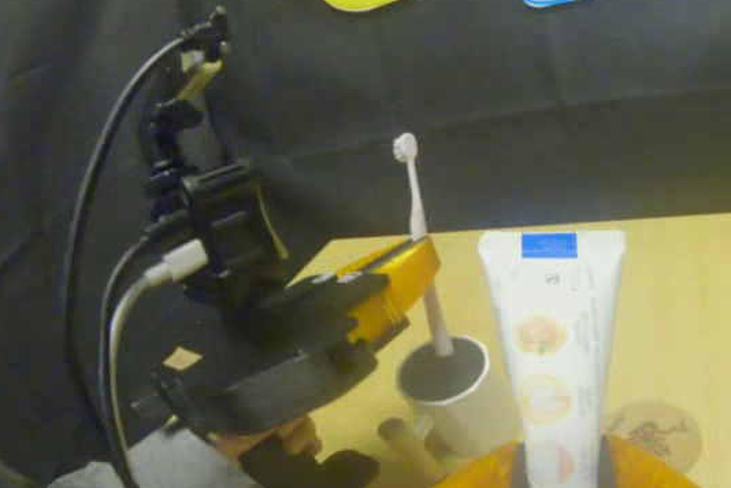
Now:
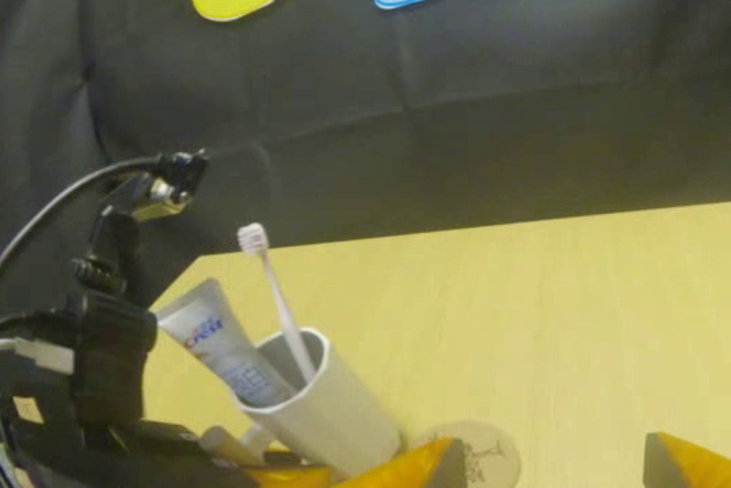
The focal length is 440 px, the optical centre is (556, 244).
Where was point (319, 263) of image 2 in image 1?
[479, 250]
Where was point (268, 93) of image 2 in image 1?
[411, 85]
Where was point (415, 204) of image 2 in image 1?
[563, 197]
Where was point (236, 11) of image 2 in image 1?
[370, 2]
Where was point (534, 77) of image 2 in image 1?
[687, 81]
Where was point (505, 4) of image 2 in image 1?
[656, 10]
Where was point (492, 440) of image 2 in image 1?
[675, 418]
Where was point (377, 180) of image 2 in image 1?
[526, 172]
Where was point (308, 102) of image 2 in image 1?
[455, 94]
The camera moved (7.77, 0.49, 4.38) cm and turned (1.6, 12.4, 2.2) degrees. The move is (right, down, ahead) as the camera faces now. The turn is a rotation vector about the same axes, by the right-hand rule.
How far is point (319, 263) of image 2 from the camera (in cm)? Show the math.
Same point in image 1: (479, 250)
Lens distortion: too large to triangulate
Estimated depth: about 58.1 cm
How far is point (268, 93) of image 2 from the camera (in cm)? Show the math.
Same point in image 1: (411, 85)
Lens distortion: too large to triangulate
Estimated depth: about 60.1 cm
